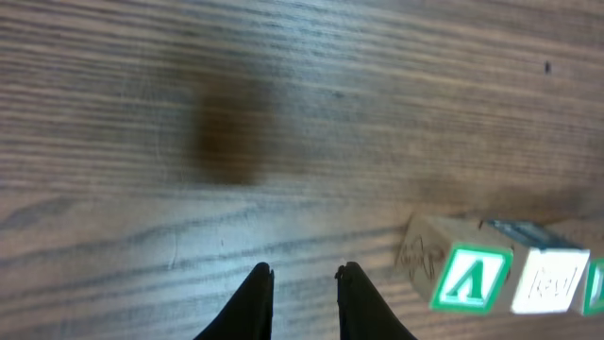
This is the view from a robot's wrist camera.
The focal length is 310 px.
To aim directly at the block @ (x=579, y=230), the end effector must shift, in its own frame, down.
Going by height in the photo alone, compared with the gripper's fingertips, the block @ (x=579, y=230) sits higher.
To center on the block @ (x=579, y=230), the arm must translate right.
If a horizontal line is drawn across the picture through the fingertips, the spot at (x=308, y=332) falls below it.
